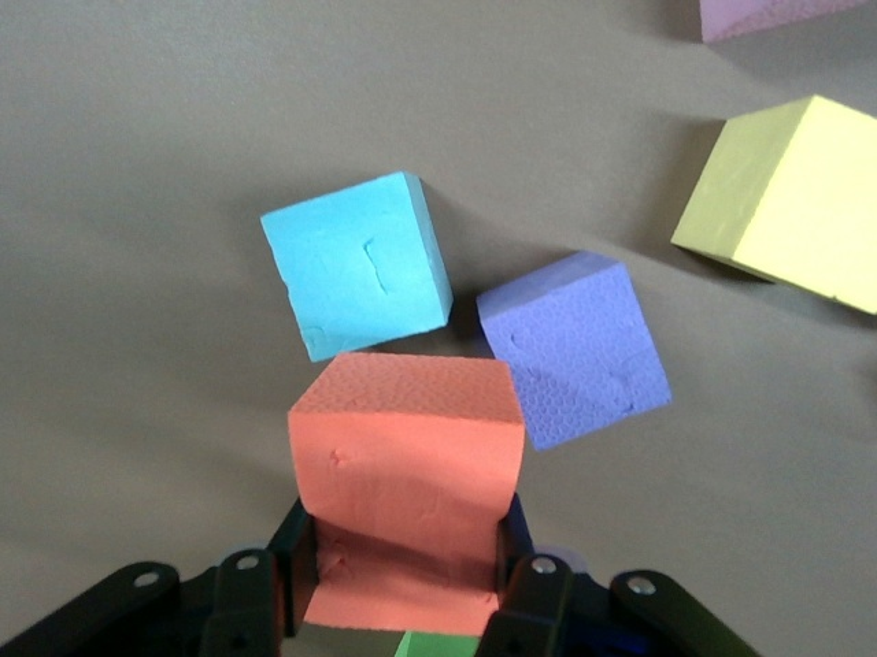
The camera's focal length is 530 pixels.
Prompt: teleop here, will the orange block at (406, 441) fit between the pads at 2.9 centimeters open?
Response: no

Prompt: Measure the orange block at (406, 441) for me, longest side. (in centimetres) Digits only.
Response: 7.7

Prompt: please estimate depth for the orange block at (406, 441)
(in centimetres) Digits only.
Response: 12.8

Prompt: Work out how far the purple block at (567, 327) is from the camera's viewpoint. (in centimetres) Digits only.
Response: 20.5

